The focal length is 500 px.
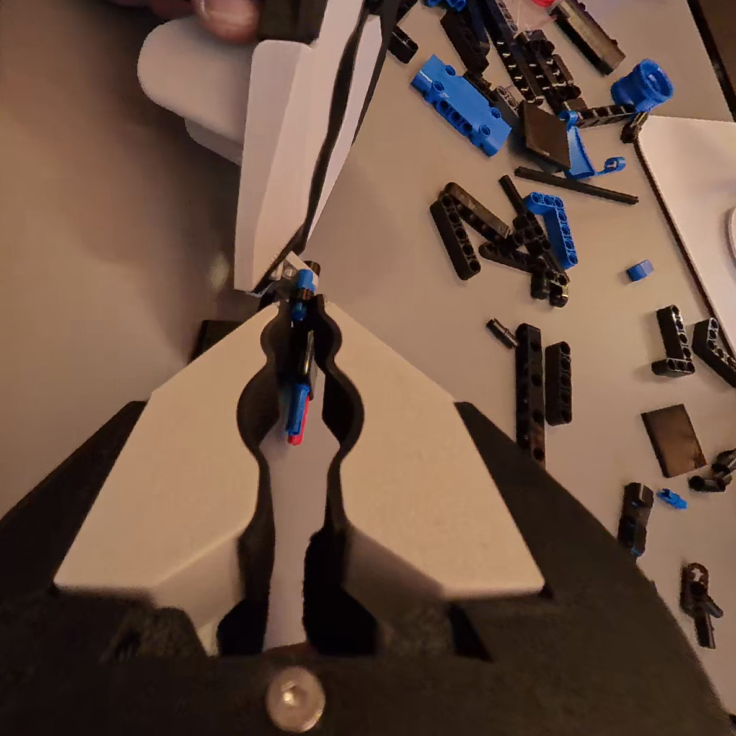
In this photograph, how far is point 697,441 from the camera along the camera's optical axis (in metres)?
0.28

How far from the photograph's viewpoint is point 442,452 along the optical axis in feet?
0.28

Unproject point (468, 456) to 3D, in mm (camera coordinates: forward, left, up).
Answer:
(86, -15, -14)

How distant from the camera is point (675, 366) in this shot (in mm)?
283

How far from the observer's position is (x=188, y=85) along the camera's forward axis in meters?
0.13

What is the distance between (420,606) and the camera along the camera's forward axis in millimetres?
67

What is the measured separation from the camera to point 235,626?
0.479 ft

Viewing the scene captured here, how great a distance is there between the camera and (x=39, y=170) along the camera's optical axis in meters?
0.15

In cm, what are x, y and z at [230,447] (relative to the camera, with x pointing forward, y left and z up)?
(8.2, 2.4, -1.3)

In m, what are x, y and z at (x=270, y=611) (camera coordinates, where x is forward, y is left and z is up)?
(0.153, 0.032, -0.074)

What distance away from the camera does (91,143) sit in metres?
0.16

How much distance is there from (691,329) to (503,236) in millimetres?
147

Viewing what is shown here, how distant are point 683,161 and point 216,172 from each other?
1.077 feet

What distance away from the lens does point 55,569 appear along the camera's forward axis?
0.198 feet
